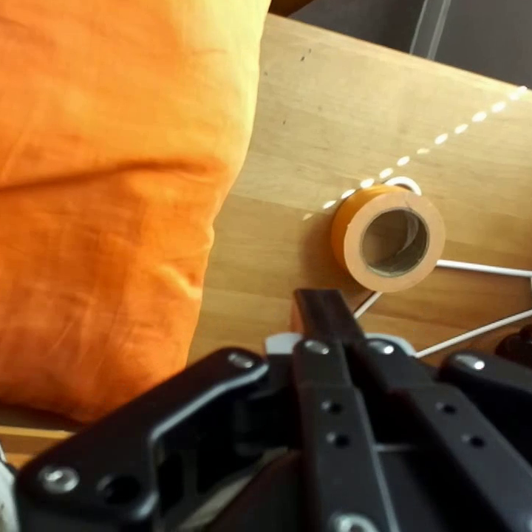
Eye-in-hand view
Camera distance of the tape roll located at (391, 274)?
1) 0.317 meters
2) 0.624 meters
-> 2)
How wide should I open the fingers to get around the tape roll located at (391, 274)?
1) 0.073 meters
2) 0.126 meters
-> 2)
